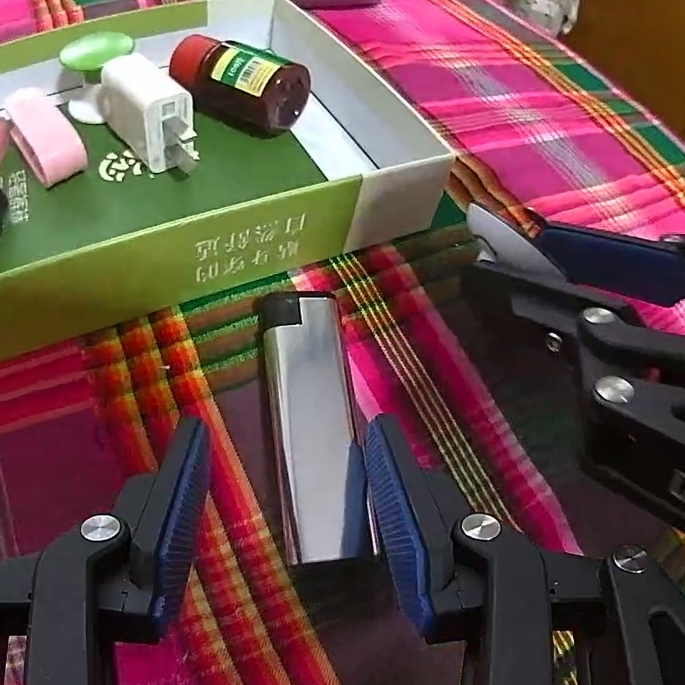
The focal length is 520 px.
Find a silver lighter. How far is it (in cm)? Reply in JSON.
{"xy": [312, 431], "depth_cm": 12.6}
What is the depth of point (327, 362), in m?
0.137
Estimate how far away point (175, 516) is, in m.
0.083
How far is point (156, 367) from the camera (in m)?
0.142
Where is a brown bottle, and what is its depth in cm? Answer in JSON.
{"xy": [241, 84], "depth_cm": 18.7}
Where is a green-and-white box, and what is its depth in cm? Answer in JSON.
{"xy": [153, 264], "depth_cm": 13.4}
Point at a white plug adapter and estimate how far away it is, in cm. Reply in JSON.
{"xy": [149, 109], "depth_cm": 16.4}
